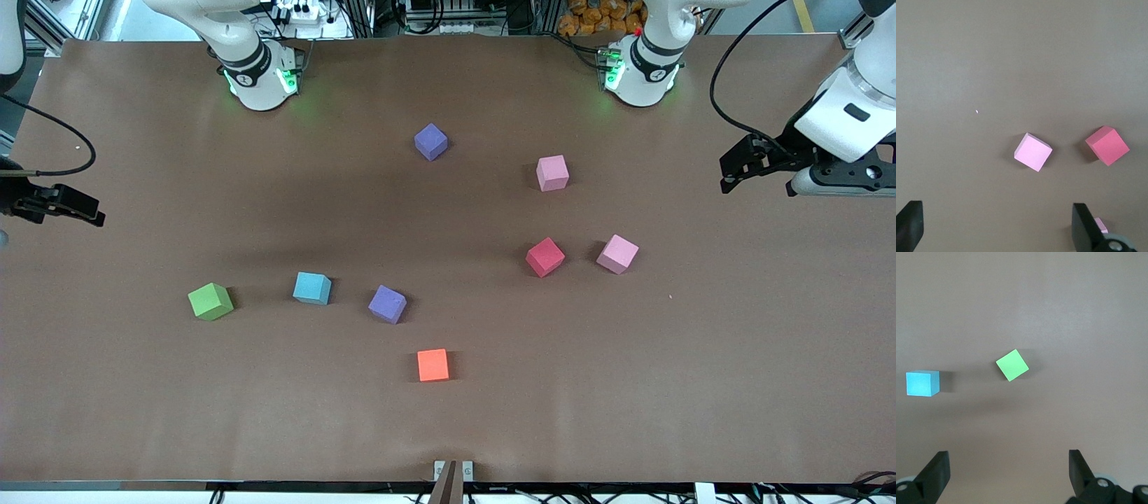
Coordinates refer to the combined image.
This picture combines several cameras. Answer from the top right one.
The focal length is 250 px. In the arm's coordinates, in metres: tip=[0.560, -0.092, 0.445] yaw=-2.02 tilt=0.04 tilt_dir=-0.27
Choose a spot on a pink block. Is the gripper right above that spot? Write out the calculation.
Pink block: pixel (1033, 151)
Going straight down, the gripper lands at: (1011, 135)
Error right in the image ~ 0.049 m
Error up in the image ~ -0.028 m
Image right, in the arm's axes = (cos(yaw), sin(yaw)) = (cos(-2.02), sin(-2.02)) = (-0.434, -0.901)
Image up, in the arm's axes = (-sin(yaw), cos(yaw)) = (0.901, -0.434)
Move = error right * image right + error up * image up = 0.049 * (-0.434, -0.901) + (-0.028) * (0.901, -0.434) = (-0.046, -0.032) m
Target = tip + move = (0.560, -0.092) + (-0.046, -0.032) = (0.514, -0.124) m
Length of the move = sqrt((-0.046)**2 + (-0.032)**2) = 0.056 m
Lined up (within 0.02 m)? 0.056 >= 0.02, so no
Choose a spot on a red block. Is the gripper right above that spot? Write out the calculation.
Red block: pixel (1107, 145)
Going straight down, the gripper lands at: (1011, 135)
Error right in the image ~ 0.212 m
Error up in the image ~ -0.019 m
Image right, in the arm's axes = (cos(yaw), sin(yaw)) = (cos(-2.02), sin(-2.02)) = (-0.434, -0.901)
Image up, in the arm's axes = (-sin(yaw), cos(yaw)) = (0.901, -0.434)
Move = error right * image right + error up * image up = 0.212 * (-0.434, -0.901) + (-0.019) * (0.901, -0.434) = (-0.109, -0.183) m
Target = tip + move = (0.560, -0.092) + (-0.109, -0.183) = (0.451, -0.275) m
Length of the move = sqrt((-0.109)**2 + (-0.183)**2) = 0.213 m
Lined up (within 0.02 m)? 0.213 >= 0.02, so no
